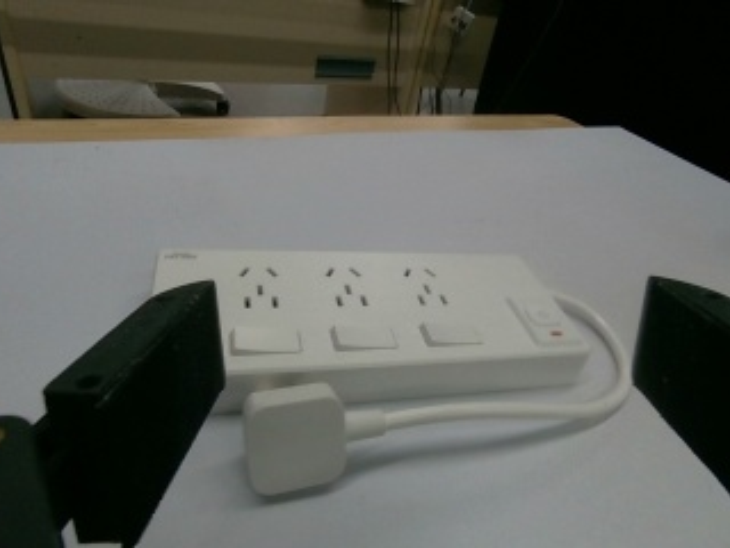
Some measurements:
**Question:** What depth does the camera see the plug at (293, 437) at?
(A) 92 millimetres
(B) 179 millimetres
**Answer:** B

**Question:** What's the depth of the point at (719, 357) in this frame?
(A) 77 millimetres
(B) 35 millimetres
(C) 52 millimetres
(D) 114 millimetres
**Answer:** A

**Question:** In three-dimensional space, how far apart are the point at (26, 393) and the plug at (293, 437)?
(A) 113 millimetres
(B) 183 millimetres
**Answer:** A

